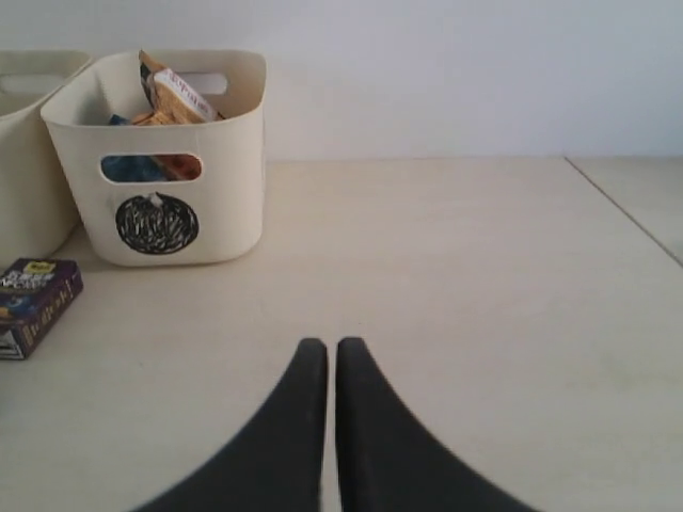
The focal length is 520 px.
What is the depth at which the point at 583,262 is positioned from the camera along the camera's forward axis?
1.628 feet

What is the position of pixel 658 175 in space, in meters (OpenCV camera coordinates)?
(0.391, -0.071, 0.652)

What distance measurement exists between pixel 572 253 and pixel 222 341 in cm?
33.7

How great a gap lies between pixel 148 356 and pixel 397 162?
410 mm

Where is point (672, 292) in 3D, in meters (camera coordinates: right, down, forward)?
(0.286, 0.052, 0.457)

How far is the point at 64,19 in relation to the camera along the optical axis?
0.584 m

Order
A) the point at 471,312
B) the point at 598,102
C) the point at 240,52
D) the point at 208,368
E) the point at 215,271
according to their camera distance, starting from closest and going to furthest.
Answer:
1. the point at 208,368
2. the point at 471,312
3. the point at 215,271
4. the point at 240,52
5. the point at 598,102

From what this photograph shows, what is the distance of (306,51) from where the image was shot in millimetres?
614

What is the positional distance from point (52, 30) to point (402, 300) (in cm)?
48.8

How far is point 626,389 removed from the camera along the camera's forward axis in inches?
14.46

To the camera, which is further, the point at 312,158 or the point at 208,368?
the point at 312,158

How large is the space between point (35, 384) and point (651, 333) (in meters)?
0.459

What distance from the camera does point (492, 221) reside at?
0.561m

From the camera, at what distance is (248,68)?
0.588m

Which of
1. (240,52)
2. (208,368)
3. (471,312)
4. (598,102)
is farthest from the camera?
(598,102)

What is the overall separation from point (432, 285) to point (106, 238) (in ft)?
0.956

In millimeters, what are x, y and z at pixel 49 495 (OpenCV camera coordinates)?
(-166, 150, 302)

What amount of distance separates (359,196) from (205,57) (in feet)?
0.772

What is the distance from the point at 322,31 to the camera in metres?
0.603

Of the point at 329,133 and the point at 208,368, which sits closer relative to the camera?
the point at 208,368

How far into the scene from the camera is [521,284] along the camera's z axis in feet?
1.535

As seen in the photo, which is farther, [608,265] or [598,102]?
[598,102]

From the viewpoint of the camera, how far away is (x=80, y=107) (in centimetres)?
49.9
